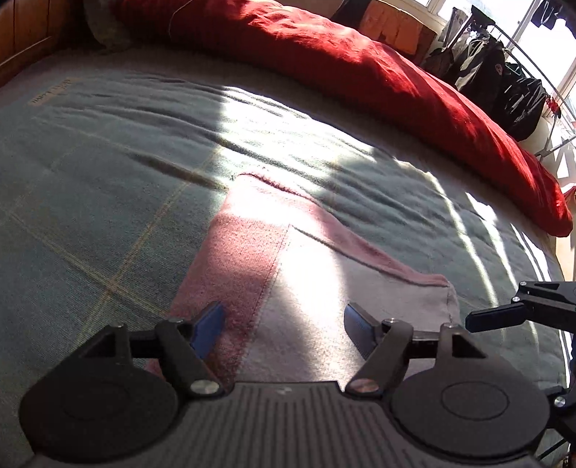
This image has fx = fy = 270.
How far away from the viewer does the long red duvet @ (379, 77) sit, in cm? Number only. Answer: 53.3
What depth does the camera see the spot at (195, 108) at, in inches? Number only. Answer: 14.5
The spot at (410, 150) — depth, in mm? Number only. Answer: 554
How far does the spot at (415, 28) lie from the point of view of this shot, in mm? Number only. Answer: 1152
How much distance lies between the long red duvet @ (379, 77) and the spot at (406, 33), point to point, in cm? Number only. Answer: 117.9
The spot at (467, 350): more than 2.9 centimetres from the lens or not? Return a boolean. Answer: True
